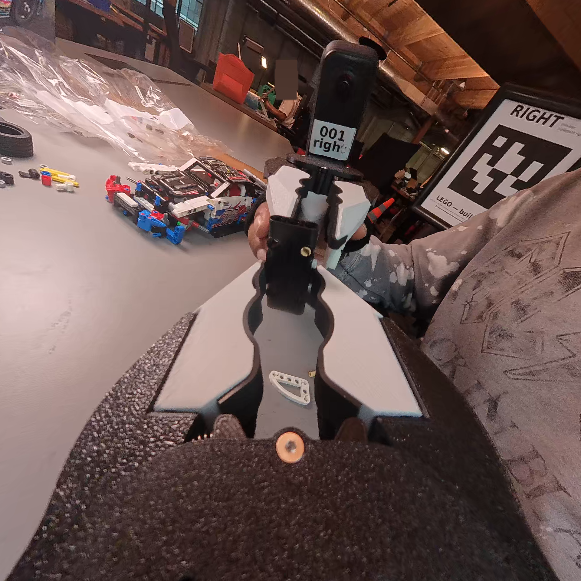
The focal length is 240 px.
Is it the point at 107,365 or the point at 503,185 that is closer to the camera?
the point at 107,365

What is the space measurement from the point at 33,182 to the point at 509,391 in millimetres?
508

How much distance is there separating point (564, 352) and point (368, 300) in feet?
0.69

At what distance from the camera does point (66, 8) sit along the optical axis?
2.26 meters

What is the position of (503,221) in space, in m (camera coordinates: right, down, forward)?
(0.263, -0.086, 0.301)

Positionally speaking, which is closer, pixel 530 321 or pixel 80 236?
pixel 530 321

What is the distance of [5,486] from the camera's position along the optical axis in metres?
0.11

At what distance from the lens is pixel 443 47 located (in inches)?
172.05

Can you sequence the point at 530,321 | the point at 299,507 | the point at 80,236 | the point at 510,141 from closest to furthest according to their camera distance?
the point at 299,507
the point at 530,321
the point at 80,236
the point at 510,141

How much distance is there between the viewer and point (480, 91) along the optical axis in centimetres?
470.2

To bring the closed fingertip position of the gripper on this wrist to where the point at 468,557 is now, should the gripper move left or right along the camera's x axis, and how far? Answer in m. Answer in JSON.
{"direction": "right", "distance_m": 0.028}

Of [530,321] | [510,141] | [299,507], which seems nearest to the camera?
[299,507]

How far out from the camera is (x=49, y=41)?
41.5 centimetres

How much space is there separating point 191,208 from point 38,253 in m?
0.15

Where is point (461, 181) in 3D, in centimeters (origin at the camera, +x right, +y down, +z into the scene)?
(42.7, -27.3, 60.7)

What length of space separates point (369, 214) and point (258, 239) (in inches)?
102.81

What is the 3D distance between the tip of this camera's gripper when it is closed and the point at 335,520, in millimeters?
123

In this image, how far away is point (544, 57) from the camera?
3.06 metres

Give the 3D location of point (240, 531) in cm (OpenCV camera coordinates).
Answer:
(-0.8, 4.0, 4.1)

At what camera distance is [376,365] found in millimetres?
75

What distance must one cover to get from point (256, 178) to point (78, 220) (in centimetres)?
31.1

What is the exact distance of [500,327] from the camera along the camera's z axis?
0.753 ft

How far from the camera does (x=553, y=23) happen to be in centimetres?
276.6

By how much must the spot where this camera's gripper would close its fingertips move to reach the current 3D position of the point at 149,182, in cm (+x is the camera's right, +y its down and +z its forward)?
(-18.7, -13.0, 17.2)

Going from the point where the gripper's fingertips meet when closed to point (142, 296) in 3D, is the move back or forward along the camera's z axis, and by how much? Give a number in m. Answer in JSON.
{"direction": "forward", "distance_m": 0.070}

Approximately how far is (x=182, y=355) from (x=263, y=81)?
20.353ft

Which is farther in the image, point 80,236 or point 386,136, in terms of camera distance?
point 386,136
